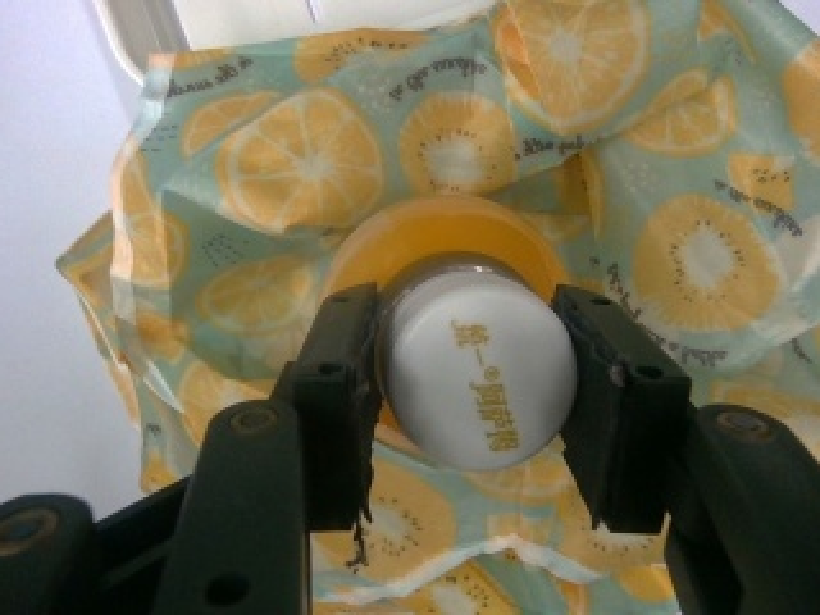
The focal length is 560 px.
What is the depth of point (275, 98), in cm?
16.2
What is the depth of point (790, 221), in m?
0.178
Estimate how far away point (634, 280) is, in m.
0.194
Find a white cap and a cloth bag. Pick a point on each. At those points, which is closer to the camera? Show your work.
White cap: pixel (475, 347), depth ~ 8.7 cm
Cloth bag: pixel (667, 126), depth ~ 19.6 cm
Depths: 8.7 < 19.6
Closer: white cap
